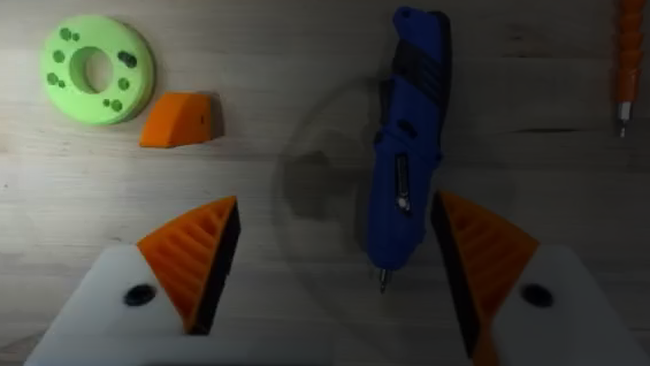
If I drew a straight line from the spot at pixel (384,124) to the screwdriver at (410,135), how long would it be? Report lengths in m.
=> 0.021 metres.
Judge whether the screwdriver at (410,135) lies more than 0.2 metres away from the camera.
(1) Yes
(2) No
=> (1) Yes
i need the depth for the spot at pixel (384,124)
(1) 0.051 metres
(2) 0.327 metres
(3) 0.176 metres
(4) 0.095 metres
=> (2) 0.327 metres
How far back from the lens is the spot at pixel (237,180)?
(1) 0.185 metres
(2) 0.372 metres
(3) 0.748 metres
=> (2) 0.372 metres
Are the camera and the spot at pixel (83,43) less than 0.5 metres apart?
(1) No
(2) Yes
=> (2) Yes
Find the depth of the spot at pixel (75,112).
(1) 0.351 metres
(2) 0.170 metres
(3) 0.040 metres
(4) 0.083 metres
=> (1) 0.351 metres
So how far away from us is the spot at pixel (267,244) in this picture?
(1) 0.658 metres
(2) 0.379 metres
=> (2) 0.379 metres
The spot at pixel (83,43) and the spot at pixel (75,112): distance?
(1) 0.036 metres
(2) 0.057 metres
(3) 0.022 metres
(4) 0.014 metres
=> (2) 0.057 metres
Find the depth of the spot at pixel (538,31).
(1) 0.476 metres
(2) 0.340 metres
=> (2) 0.340 metres
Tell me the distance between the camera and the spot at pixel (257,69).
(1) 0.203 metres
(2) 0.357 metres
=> (2) 0.357 metres
